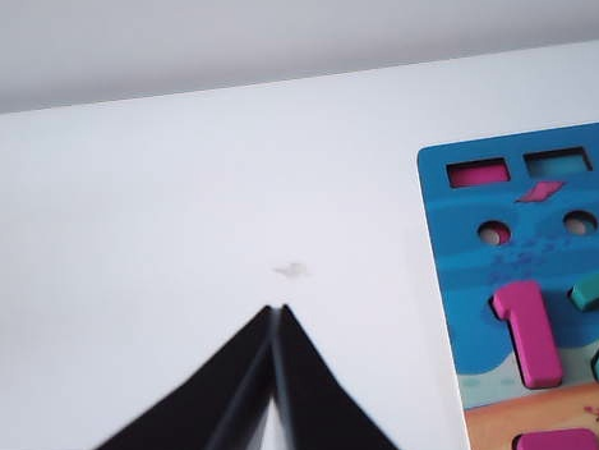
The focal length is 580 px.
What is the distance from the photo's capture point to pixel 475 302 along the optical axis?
23.1 cm

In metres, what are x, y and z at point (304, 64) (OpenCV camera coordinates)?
(0.005, -0.149, 0.540)

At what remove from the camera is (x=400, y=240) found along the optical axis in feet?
1.124

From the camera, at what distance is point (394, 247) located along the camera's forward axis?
339mm

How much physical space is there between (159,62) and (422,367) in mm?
395

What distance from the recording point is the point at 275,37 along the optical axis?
0.525m

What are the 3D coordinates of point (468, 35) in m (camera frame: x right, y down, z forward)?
(0.149, -0.168, 0.516)

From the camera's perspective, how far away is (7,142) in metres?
0.534

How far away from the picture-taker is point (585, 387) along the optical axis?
0.203 metres

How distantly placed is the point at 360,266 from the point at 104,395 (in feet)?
0.499

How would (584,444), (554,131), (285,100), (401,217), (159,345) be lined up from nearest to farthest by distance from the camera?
(584,444) → (554,131) → (159,345) → (401,217) → (285,100)

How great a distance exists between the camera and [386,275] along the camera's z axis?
0.322m

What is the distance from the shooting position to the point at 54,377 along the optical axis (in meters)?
0.307

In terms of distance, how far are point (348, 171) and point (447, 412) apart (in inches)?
7.80

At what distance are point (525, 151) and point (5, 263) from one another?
33.0 centimetres

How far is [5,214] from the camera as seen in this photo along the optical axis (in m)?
0.440

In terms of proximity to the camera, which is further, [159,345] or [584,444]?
[159,345]

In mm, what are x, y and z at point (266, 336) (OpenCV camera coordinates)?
(-6, 20, 102)

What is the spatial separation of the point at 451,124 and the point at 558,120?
7.7 cm

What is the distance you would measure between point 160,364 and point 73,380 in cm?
4.6

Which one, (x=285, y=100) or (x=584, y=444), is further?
(x=285, y=100)

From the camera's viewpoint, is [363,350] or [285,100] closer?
[363,350]

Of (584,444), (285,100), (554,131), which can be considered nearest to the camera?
(584,444)
